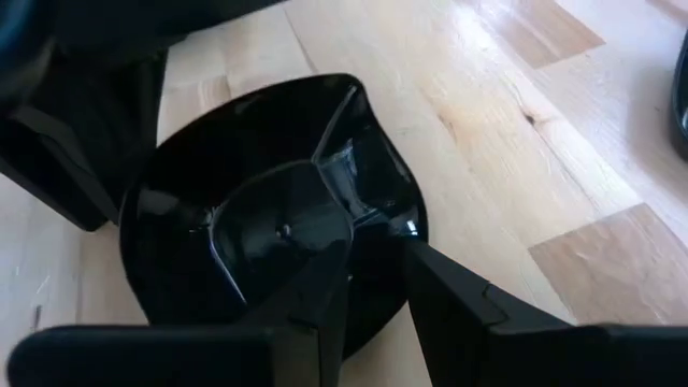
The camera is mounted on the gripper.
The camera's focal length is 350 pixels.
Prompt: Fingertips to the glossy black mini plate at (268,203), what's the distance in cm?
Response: 5 centimetres

